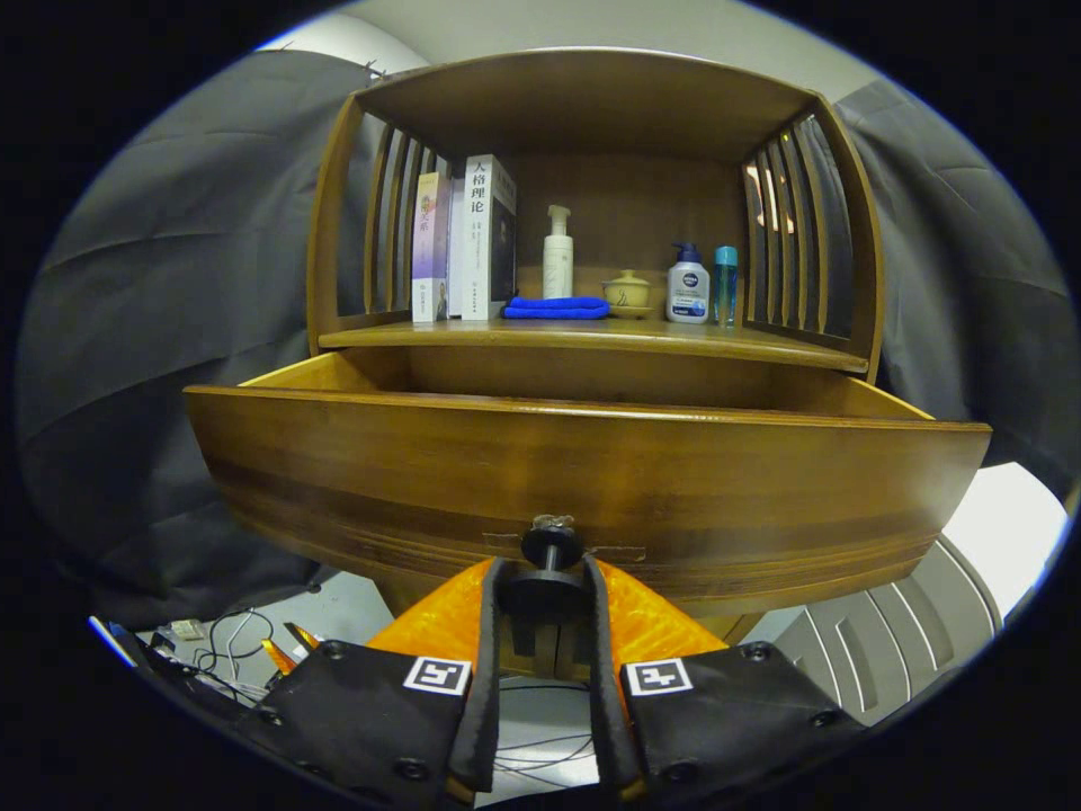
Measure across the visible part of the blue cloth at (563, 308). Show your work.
Physical span ~ 13.2 cm
Endpoints: (505, 308), (608, 308)
Apparent span = 608 - 505 = 103 px
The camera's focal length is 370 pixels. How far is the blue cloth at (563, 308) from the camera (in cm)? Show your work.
Depth = focal length * physical span / apparent span = 370 * 13.2 / 103 = 47.4 cm
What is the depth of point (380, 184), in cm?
33.1
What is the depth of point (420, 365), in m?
0.431
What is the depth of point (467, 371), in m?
0.423
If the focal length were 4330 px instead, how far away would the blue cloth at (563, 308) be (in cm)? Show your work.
Depth = focal length * physical span / apparent span = 4330 * 13.2 / 103 = 554.9 cm
